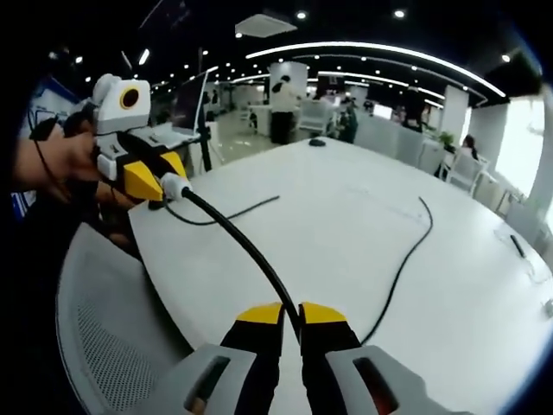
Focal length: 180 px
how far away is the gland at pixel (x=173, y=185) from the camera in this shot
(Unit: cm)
12.9
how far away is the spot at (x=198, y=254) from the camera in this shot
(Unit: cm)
33.0
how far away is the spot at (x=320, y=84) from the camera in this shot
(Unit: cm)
277.6
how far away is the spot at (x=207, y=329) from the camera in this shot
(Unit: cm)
21.2
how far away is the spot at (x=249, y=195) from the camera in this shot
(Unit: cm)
51.3
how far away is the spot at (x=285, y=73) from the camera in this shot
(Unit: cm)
423.5
